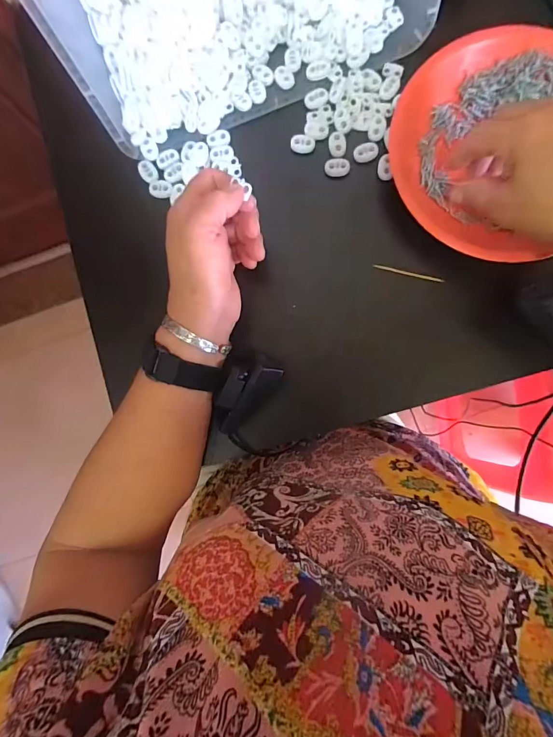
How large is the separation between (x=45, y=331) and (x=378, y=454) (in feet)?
5.350

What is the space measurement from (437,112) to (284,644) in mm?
424

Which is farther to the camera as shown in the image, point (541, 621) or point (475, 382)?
point (475, 382)

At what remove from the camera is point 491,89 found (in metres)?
0.326

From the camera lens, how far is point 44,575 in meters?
0.271

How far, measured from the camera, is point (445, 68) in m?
0.323

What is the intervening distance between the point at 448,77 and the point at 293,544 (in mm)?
405

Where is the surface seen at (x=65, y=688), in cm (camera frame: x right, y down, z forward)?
(-11.2, 17.0, 19.7)

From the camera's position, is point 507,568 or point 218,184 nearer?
point 507,568

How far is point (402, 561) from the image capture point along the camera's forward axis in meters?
0.215

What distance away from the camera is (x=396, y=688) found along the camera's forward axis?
17.3cm

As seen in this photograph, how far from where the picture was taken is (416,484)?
267 millimetres

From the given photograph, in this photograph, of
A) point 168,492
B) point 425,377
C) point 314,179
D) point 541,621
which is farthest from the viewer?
point 425,377

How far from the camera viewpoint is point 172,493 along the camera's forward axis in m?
0.316

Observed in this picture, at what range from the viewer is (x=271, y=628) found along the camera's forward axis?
0.199 meters

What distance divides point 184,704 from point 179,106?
432 mm

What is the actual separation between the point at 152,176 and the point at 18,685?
382mm

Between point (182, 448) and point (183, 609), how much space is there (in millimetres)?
120

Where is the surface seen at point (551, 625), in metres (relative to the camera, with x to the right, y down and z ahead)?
(0.133, 0.125, 0.180)

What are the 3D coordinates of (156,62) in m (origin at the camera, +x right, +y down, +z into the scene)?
(-0.105, -0.268, 0.325)

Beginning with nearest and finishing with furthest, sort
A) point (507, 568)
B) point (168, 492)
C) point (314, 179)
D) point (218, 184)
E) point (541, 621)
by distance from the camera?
point (541, 621) → point (507, 568) → point (218, 184) → point (168, 492) → point (314, 179)

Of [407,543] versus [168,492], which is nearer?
[407,543]

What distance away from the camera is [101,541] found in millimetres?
283
